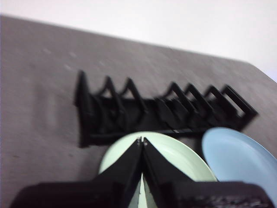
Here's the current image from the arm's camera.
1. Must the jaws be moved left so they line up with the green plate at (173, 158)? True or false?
false
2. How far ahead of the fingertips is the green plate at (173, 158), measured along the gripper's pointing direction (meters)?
0.191 m
